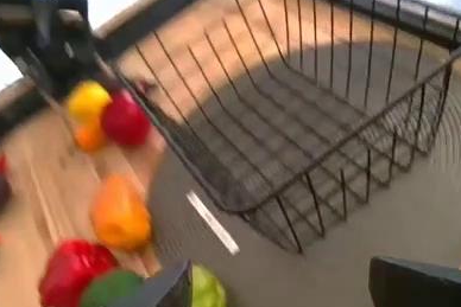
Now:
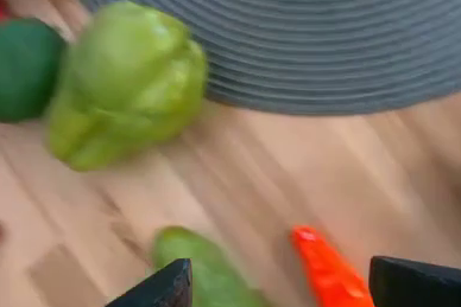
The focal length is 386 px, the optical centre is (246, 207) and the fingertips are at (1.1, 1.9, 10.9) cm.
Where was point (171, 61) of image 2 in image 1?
[205, 293]
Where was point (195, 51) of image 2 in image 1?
[219, 290]
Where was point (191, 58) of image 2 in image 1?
[216, 294]
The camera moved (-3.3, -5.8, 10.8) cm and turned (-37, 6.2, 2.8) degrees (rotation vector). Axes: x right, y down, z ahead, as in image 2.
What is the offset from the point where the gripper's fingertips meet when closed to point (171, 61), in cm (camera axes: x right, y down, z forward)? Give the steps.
In image 1: (205, 293)
Lens distortion: small, but there's too little parallax to triangulate reliably
Depth by eye ≈ 18.2 cm
Right of the camera = (x − centre x) × depth ÷ focal length = (171 − 246) × 18.2 ÷ 386 = -3.5 cm
Down from the camera = (y − centre y) × depth ÷ focal length = (61 − 207) × 18.2 ÷ 386 = -6.9 cm
Offset = (right, down, depth) − fingertips = (-3.5, -6.9, 18.2) − (1.1, 1.9, 10.9) = (-4.6, -8.8, 7.3) cm
Between the fingers? no
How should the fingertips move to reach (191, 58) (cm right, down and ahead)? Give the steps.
In image 1: (216, 294)
Lens distortion: small, but there's too little parallax to triangulate reliably
Depth by eye ≈ 19.0 cm
Right of the camera = (x − centre x) × depth ÷ focal length = (191 − 246) × 19.0 ÷ 386 = -2.7 cm
Down from the camera = (y − centre y) × depth ÷ focal length = (58 − 207) × 19.0 ÷ 386 = -7.3 cm
Offset = (right, down, depth) − fingertips = (-2.7, -7.3, 19.0) − (1.1, 1.9, 10.9) = (-3.8, -9.2, 8.1) cm
Between the fingers? no
